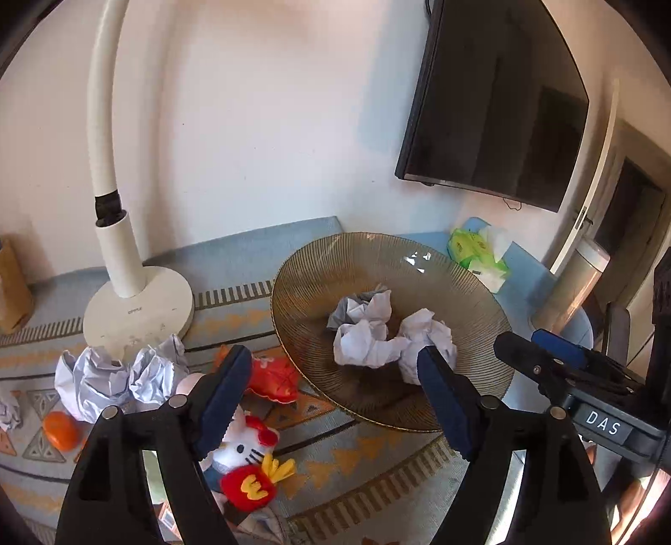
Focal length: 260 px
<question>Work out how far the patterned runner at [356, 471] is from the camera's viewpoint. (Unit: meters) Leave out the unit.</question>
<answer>0.18</answer>
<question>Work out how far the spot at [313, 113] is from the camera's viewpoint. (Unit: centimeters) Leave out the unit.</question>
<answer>31</answer>
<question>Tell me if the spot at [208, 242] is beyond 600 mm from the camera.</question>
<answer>No</answer>
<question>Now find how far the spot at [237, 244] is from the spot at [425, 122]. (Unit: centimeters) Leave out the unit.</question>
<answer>32</answer>
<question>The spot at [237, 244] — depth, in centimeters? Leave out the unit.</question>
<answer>37</answer>
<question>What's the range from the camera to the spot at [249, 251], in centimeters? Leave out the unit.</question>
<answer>38</answer>
